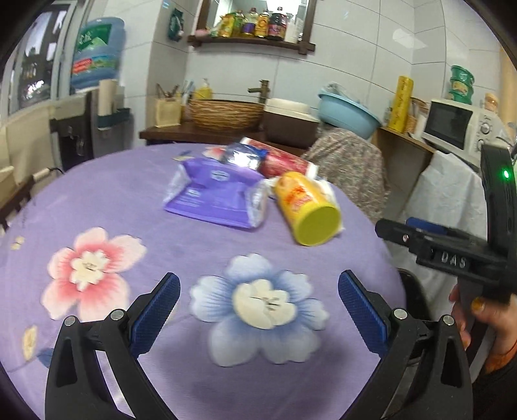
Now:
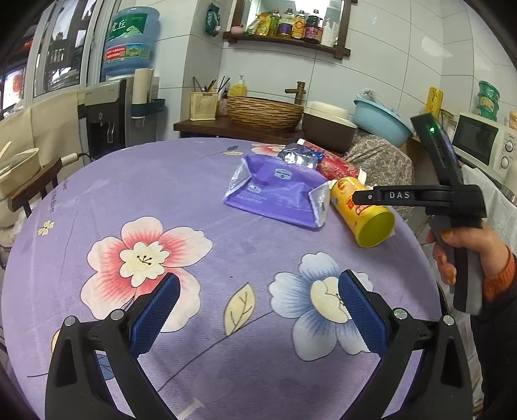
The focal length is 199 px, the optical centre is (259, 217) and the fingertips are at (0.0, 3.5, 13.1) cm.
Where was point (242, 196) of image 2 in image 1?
[180, 201]
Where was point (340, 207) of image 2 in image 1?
[281, 205]
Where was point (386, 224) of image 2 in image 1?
[329, 219]
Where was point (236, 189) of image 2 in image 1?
[175, 195]
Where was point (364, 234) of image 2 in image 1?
[304, 231]
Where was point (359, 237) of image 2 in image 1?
[299, 235]
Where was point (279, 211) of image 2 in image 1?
[215, 213]
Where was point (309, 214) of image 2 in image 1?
[245, 214]
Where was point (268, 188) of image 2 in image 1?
[206, 191]
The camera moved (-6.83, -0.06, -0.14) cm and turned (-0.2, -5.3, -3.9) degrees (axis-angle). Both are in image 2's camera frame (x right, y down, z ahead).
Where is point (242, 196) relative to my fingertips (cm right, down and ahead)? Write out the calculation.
Match in image 1: (180, 201)
Lens distortion: too large to triangulate
Estimated depth ~ 31.0 cm
Right of the camera = (x - centre x) * depth / focal length = (242 - 259) * 31.0 / 199 = -2.6 cm
Down from the camera = (y - centre y) * depth / focal length = (196 - 217) * 31.0 / 199 = -3.3 cm
Offset = (right, down, depth) - fingertips = (-2.6, -3.3, 31.0) - (0.0, 3.5, 13.1) = (-2.6, -6.8, 17.9) cm
Would closing now pinch that exact spot? no
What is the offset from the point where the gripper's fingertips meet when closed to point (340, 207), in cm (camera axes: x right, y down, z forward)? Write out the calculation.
Match in image 1: (281, 205)
Lens distortion: too large to triangulate
Estimated depth ~ 30.7 cm
Right of the camera ~ 13.2 cm
Down from the camera ~ -1.5 cm
Offset = (right, down, depth) - fingertips = (13.2, -1.5, 30.7) - (0.0, 3.5, 13.1) = (13.2, -5.0, 17.6) cm
Would closing now pinch that exact spot? no
